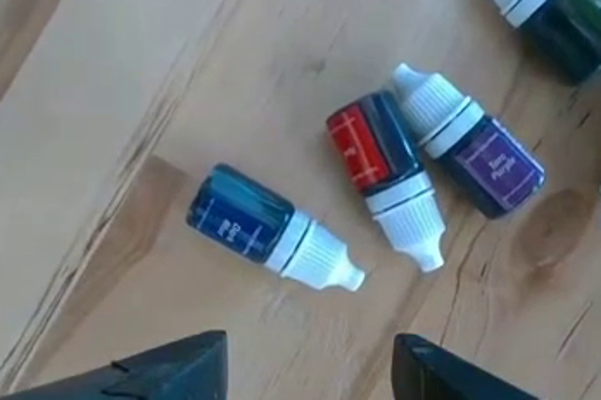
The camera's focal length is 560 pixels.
**Could you tell me how far to the left or right the red-labelled bottle seen at 366,128 is from the fingers?**
0.016 meters right.

**Along the direction of approach, how far does the red-labelled bottle seen at 366,128 lie ahead of the tips?**
0.054 meters.

